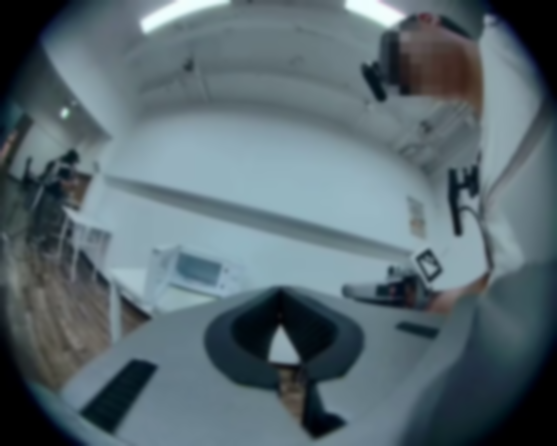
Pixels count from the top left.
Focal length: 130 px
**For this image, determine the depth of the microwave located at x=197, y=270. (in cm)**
92 centimetres

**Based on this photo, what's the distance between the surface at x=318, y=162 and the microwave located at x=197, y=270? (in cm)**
155 centimetres

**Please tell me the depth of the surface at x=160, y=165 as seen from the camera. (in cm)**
123 centimetres

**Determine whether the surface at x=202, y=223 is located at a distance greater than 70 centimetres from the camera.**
Yes

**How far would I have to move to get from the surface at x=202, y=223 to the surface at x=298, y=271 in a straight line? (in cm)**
106 centimetres

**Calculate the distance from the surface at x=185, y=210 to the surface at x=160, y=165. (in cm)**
73 centimetres

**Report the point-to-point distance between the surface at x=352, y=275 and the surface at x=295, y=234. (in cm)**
73 centimetres

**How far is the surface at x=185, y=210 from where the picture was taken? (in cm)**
126 centimetres

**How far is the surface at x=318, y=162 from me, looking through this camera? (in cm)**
133 centimetres

